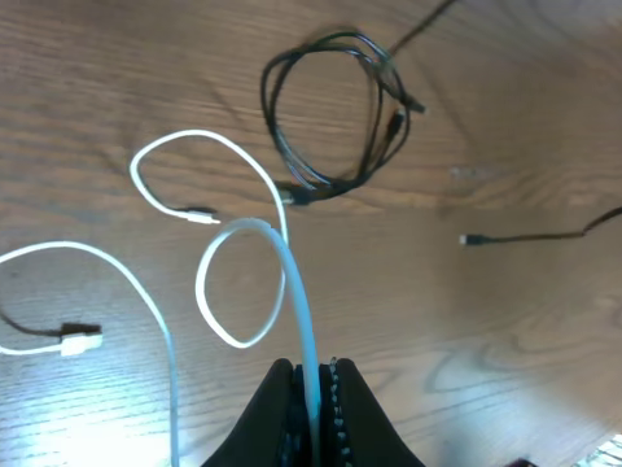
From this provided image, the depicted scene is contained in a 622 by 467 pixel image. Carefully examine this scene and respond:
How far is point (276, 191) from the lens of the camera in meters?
0.38

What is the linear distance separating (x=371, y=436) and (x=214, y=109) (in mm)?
324

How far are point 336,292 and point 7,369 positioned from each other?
0.27m

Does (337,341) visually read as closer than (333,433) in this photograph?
No

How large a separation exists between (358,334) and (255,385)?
12.0 cm

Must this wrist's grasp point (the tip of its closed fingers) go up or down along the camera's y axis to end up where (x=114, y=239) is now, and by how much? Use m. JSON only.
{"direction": "up", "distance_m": 0.030}

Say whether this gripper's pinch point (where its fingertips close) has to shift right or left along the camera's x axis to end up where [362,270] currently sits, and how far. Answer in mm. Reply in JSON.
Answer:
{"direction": "right", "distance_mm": 53}

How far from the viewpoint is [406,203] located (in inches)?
18.28

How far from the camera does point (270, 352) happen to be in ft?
1.27

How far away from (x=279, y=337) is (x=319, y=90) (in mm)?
235

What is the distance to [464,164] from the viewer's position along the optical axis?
510mm

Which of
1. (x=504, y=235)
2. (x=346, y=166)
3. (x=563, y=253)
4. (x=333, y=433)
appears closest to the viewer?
(x=333, y=433)

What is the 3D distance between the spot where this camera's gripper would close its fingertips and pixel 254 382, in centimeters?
30.9

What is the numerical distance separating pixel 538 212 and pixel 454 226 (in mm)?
182

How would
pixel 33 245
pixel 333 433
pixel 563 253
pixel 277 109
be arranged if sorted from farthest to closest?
1. pixel 563 253
2. pixel 277 109
3. pixel 33 245
4. pixel 333 433

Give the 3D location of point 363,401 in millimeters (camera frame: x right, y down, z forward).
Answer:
(9, 29, 73)

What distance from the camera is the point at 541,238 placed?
0.61m

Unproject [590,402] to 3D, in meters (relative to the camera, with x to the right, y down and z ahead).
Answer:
(0.493, 0.299, 0.730)

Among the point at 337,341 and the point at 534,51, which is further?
the point at 534,51

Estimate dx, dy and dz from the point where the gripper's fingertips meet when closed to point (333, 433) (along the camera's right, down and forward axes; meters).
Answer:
(0.004, -0.001, -0.026)

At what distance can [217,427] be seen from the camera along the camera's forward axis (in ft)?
1.20

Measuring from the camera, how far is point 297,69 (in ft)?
1.25

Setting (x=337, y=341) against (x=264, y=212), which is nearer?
(x=264, y=212)

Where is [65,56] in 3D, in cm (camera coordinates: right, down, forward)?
(-16.9, -12.2, 28.9)

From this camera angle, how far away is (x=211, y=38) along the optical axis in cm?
34.0

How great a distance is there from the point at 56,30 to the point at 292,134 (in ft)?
0.63

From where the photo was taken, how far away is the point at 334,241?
1.370 feet
